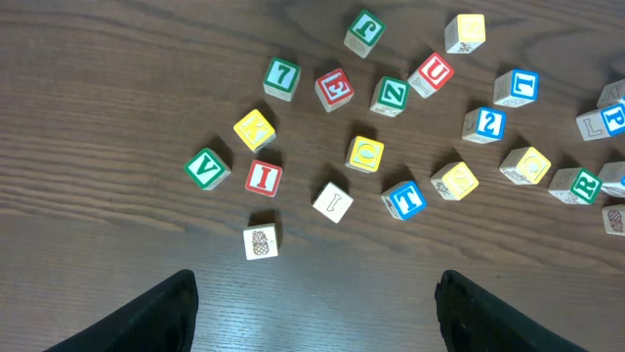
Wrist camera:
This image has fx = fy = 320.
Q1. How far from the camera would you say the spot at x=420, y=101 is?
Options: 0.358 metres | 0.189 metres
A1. 0.358 metres

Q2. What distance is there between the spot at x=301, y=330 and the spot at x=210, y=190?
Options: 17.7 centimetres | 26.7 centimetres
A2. 17.7 centimetres

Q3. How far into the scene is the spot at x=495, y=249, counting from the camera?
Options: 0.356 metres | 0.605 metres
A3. 0.356 metres

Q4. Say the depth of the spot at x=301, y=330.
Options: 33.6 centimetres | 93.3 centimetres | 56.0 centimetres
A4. 33.6 centimetres

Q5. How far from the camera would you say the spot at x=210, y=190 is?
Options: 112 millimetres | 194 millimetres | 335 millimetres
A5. 335 millimetres

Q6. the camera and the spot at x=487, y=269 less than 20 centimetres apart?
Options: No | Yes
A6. No

